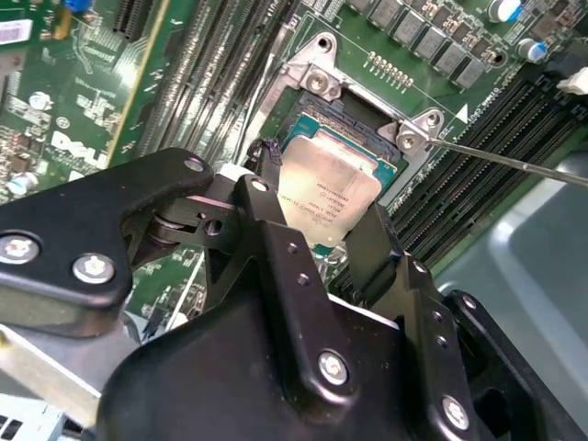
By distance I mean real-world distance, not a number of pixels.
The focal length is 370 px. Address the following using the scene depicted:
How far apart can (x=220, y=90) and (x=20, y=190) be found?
0.360ft

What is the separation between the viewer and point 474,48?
0.141 meters

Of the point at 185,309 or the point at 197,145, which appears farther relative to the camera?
the point at 185,309

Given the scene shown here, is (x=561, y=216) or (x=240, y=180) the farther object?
(x=561, y=216)

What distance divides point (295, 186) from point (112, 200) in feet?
0.270

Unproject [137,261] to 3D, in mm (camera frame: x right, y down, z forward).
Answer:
(-41, 12, 97)

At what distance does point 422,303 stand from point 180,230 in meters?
0.071

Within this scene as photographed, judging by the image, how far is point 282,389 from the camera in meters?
0.063

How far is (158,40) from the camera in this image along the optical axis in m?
0.117

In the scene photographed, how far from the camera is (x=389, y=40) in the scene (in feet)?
0.464

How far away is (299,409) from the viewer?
61mm

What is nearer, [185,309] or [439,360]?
[439,360]

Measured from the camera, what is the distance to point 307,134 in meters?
0.145

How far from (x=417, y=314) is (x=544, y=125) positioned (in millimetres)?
115

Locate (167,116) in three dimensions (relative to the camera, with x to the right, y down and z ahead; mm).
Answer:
(-54, -44, 156)

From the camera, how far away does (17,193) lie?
173mm

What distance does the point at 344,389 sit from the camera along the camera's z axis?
0.061m
